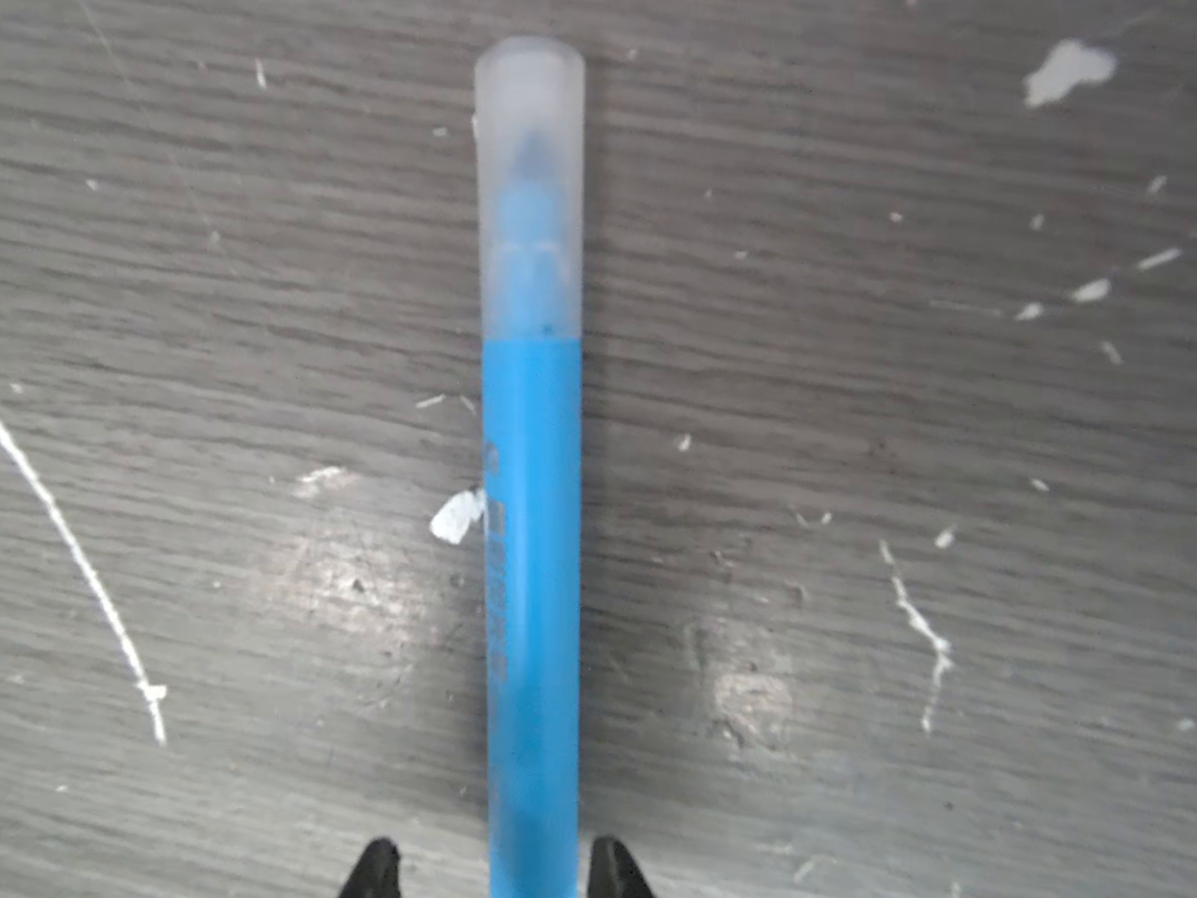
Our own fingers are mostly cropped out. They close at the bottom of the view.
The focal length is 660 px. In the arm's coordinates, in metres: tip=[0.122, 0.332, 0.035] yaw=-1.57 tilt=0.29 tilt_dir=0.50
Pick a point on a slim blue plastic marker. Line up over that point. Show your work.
Slim blue plastic marker: at (531, 75)
Going straight down, the gripper lands at: (521, 826)
Error right in the image ~ 0.000 m
Error up in the image ~ 0.104 m
Image right, in the arm's axes = (cos(yaw), sin(yaw)) = (cos(-1.57), sin(-1.57)) = (0.001, -1.000)
Image up, in the arm's axes = (-sin(yaw), cos(yaw)) = (1.000, 0.001)
Move = error right * image right + error up * image up = 0.000 * (0.001, -1.000) + 0.104 * (1.000, 0.001) = (0.104, 0.000) m
Goal = tip + move = (0.122, 0.332) + (0.104, 0.000) = (0.226, 0.332) m
Length of the move = sqrt(0.104**2 + 0.000**2) = 0.104 m
Lined up before moving (within 0.02 m)? 0.104 >= 0.02, so no
